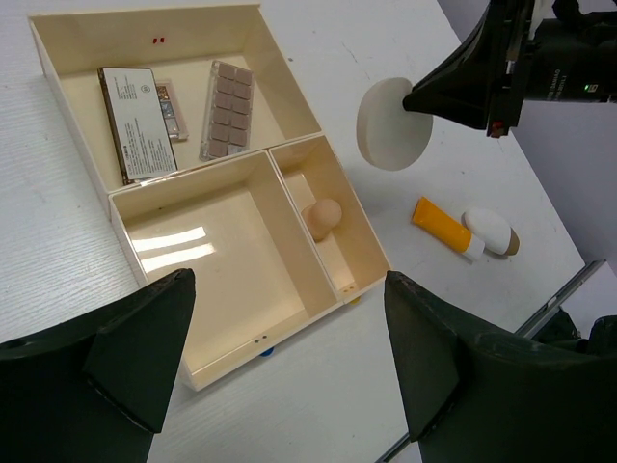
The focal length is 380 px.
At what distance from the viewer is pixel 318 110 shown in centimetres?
50.7

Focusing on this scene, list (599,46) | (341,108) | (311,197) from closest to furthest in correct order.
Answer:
(599,46)
(311,197)
(341,108)

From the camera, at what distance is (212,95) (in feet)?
1.41

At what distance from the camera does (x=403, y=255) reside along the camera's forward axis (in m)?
0.50

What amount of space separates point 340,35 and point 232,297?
1.408ft

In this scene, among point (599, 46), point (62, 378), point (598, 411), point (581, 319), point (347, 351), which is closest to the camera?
point (598, 411)

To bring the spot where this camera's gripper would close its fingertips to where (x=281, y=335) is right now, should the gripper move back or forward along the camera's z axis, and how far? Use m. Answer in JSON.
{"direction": "forward", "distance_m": 0.173}

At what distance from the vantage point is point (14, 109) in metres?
0.35

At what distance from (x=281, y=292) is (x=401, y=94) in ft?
0.76

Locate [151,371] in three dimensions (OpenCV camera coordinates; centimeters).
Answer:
(-4.3, 3.9, 10.8)

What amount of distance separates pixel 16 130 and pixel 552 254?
0.76 m

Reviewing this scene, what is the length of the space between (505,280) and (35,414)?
620mm

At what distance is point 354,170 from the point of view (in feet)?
1.65

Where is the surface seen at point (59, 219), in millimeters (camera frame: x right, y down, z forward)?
(-219, -14, 339)

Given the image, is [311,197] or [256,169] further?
[311,197]

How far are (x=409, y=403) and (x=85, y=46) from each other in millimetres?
411

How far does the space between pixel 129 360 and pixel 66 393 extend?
2.5 cm

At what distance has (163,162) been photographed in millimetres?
369

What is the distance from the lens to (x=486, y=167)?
62.7 cm

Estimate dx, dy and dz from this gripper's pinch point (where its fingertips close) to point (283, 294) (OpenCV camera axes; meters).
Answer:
(-0.013, 0.047, 0.260)

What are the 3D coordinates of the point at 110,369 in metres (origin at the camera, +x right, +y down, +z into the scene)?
(-0.043, 0.030, 0.085)

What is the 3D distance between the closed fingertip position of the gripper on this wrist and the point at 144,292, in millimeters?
55

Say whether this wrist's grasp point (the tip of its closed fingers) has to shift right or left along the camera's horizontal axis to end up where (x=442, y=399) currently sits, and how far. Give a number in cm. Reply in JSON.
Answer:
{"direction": "right", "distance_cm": 3.8}

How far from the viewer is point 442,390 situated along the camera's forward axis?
87 mm

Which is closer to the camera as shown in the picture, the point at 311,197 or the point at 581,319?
the point at 311,197

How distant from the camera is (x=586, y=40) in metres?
0.25
